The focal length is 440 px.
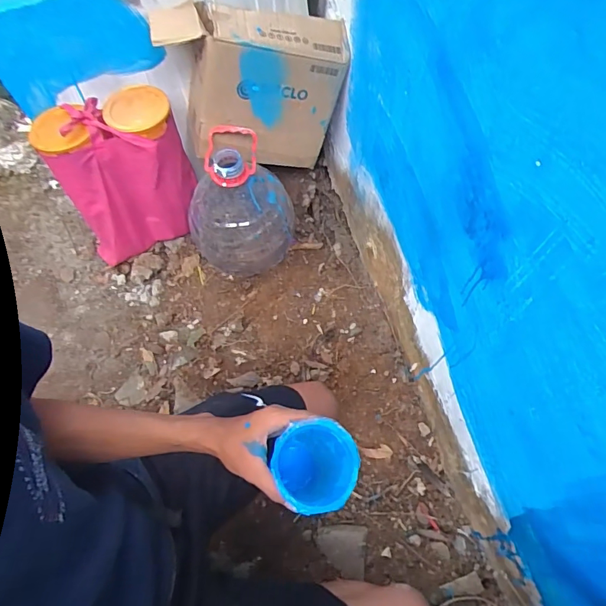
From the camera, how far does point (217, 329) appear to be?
1.021m

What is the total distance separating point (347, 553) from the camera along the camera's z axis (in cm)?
74.0

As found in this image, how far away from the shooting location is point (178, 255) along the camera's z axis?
1.124 metres

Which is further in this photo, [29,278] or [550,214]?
[29,278]

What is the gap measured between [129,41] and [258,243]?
48.0 centimetres

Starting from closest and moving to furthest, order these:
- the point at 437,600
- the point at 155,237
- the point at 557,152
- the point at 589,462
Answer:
the point at 557,152 < the point at 589,462 < the point at 437,600 < the point at 155,237

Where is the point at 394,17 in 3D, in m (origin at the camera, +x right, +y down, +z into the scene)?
(0.138, -0.428, 0.664)

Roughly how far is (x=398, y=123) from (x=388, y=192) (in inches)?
5.46

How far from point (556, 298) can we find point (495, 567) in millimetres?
512

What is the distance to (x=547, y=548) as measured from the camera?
1.891 ft

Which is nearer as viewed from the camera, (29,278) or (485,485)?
(485,485)

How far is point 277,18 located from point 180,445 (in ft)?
2.491

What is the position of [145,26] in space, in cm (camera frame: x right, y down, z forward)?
(-31.7, -55.7, 89.3)

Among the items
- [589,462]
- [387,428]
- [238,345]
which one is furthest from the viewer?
[238,345]

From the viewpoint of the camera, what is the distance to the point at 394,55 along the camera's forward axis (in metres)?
0.695

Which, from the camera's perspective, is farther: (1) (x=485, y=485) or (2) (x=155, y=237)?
(2) (x=155, y=237)

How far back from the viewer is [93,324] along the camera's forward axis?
105.6 centimetres

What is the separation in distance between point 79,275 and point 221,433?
31.48 inches

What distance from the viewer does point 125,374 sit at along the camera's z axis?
3.286 ft

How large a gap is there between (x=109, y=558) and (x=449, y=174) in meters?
0.601

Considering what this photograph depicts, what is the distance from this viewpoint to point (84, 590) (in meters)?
0.342

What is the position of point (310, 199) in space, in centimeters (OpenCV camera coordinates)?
(2.0, -27.9, 119.9)

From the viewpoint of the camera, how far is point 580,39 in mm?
365
